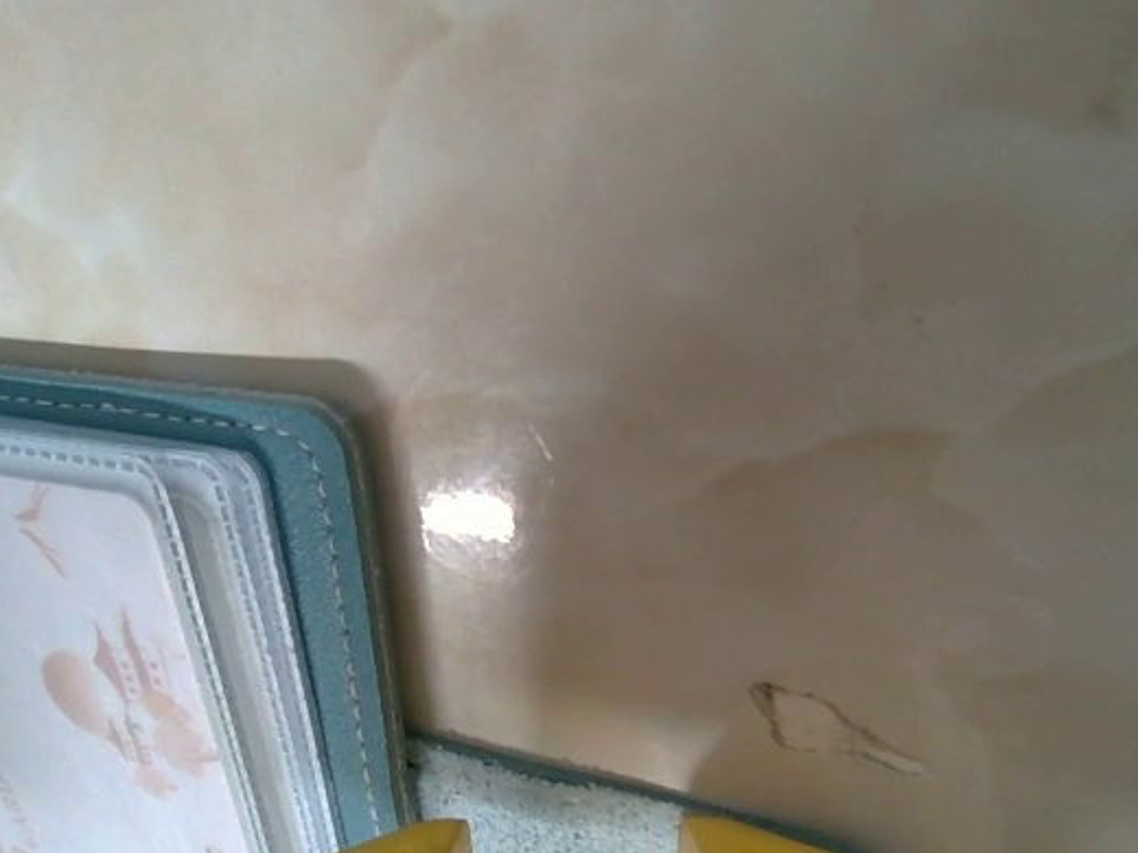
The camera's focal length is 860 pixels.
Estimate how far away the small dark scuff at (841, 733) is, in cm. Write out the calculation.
Actual size ≈ 1.4 cm
Edge pixels: (757, 709), (904, 752)
Size in pixels = √((904 - 757)² + (752 - 709)²) = 153 px
Distance = focal length · actual size / size in pixels = 860 · 1.4 / 153 = 7.9 cm
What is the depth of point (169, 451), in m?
0.083
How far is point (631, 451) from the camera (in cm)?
7.5
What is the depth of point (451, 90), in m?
0.066
